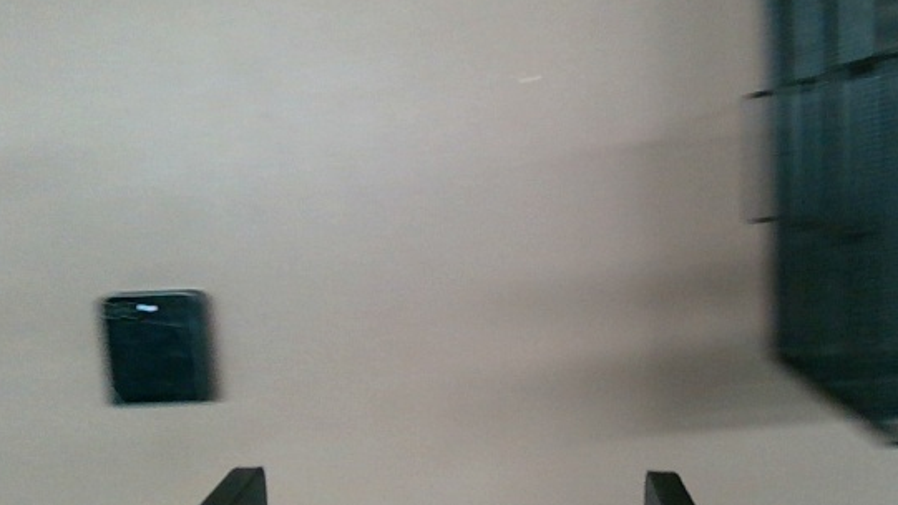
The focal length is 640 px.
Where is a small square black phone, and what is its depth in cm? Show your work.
Position in the image: (158, 346)
Edges: (153, 291), (160, 402)
Apparent span = sqrt((160 - 153)**2 + (402 - 291)**2) = 111 px
True span ~ 8.3 cm
Depth = focal length * true span / apparent span = 640 * 8.3 / 111 = 47.9 cm
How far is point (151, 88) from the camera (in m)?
0.450
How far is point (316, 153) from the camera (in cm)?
45.5
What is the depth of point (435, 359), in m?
0.473
